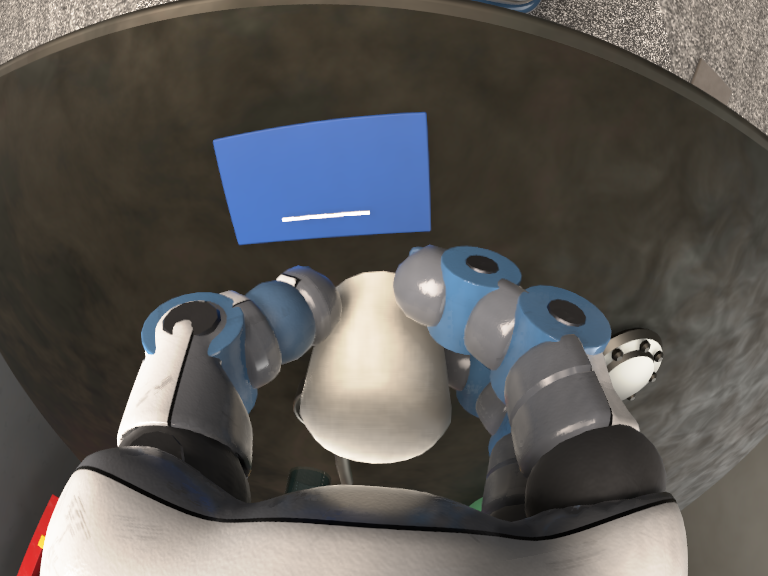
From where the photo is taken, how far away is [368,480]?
0.444m

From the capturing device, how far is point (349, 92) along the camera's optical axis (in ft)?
0.631

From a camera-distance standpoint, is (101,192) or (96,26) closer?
(96,26)

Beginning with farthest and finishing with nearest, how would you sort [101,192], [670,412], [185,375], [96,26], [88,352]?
[670,412]
[88,352]
[101,192]
[96,26]
[185,375]

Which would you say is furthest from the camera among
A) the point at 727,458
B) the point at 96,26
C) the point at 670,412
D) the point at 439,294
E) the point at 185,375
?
the point at 727,458

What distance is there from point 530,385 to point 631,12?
1.305 m

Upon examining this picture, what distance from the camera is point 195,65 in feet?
0.587

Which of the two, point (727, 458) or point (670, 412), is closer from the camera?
point (670, 412)

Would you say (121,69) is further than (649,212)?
No

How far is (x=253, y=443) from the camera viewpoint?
1.334 ft

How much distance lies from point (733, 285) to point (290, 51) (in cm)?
45.1

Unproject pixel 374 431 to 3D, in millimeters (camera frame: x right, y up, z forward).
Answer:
(-3, -38, 90)

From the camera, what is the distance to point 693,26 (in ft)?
2.141

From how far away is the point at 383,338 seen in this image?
9.5cm

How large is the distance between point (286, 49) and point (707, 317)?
1.479 feet

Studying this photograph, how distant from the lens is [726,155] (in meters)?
0.184

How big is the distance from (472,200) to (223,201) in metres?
0.173

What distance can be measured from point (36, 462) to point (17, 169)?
6.568 ft

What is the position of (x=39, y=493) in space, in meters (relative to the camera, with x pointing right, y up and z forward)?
(-1.850, -1.104, 1.051)

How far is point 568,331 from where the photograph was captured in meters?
0.066

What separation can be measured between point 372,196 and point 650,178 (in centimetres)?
20.6

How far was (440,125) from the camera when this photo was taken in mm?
201

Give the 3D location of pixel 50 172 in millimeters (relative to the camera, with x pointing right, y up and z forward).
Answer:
(-302, 105, 213)
